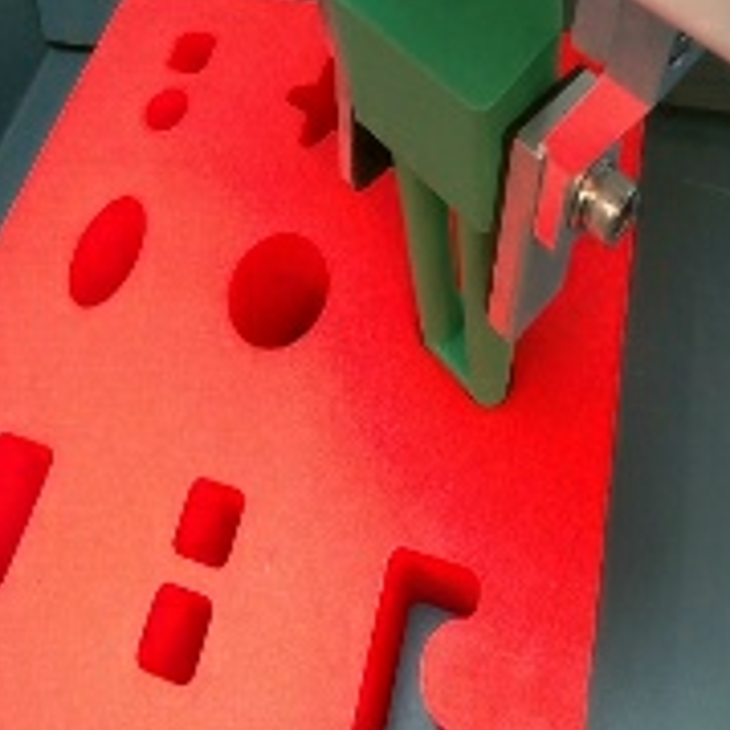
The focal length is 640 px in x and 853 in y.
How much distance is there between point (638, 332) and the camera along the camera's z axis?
0.244 meters

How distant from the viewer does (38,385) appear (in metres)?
0.209

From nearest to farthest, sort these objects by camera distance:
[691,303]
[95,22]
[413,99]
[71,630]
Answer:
[413,99], [71,630], [691,303], [95,22]

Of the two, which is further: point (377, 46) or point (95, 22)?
point (95, 22)

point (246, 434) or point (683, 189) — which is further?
point (683, 189)

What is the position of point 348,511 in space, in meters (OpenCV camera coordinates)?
(-0.004, 0.030, 0.175)

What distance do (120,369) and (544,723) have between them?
147 millimetres

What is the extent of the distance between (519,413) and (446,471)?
0.025 m

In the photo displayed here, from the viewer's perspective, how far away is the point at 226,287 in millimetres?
210

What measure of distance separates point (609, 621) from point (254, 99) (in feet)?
0.615

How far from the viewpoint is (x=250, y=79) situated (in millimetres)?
244

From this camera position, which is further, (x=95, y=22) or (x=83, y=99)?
(x=95, y=22)

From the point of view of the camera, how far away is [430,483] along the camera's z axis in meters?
0.177

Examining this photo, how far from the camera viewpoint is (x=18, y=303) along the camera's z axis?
0.728 feet

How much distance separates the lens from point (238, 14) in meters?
0.258

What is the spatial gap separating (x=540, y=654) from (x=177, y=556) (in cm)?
10.0

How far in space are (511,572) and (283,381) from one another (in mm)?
77

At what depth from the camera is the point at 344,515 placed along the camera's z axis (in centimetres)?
17.5

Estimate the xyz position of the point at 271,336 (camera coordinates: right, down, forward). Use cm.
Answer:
(-3.3, -0.8, 22.9)

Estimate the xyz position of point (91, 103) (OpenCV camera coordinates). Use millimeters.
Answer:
(-106, -76, 252)

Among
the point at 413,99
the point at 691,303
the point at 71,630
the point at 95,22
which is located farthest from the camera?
the point at 95,22

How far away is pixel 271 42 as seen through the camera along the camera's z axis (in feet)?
0.818

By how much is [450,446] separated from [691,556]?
0.097m
